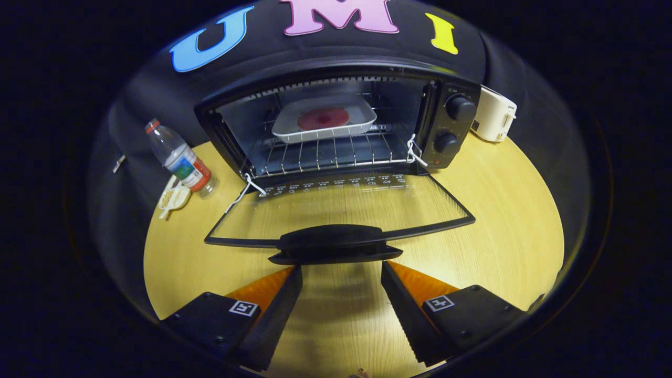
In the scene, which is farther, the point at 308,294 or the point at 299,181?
the point at 299,181

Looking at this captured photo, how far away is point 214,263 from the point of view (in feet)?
0.701

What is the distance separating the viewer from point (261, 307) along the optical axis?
0.236 feet

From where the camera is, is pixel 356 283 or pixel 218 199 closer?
pixel 356 283

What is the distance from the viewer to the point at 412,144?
201 mm

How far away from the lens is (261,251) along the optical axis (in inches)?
8.69

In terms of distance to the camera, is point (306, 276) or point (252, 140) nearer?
point (306, 276)

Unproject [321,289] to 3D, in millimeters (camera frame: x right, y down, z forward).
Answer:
(-23, 127, 175)

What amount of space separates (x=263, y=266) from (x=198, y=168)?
0.783ft

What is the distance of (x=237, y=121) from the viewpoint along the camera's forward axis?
180 millimetres

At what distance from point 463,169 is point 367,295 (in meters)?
0.288

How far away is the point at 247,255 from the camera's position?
220 millimetres

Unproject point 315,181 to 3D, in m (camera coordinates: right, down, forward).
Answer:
(-0.036, -0.024, 0.244)

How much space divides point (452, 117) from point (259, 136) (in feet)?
0.940

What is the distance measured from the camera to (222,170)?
0.319 m

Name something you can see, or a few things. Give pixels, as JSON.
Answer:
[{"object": "table", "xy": [514, 220]}, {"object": "open toaster oven", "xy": [336, 121]}]

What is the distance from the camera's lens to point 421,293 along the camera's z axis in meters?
0.083
